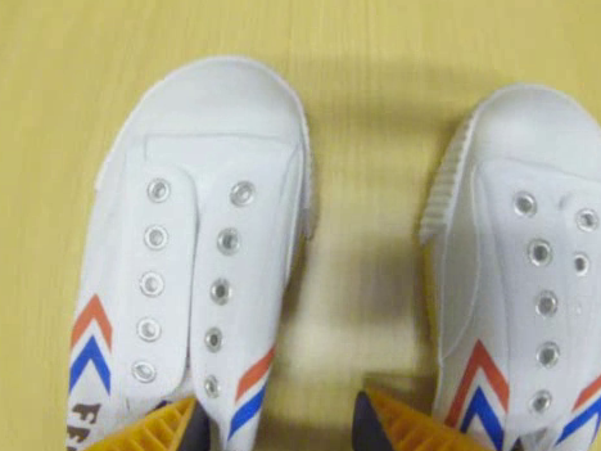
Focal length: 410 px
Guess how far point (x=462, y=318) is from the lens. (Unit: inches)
4.8 inches.

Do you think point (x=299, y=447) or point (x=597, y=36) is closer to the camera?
Point (x=299, y=447).

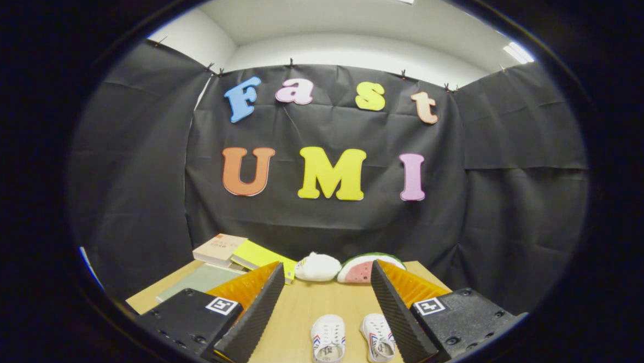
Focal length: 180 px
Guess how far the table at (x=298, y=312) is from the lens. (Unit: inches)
14.6 inches.

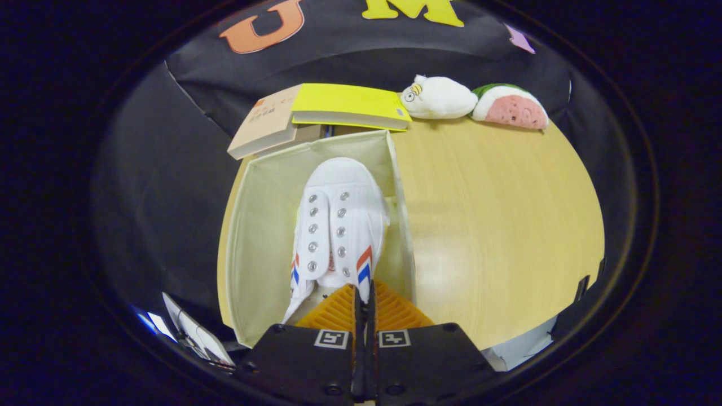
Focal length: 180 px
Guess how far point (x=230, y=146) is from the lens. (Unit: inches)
11.9 inches.

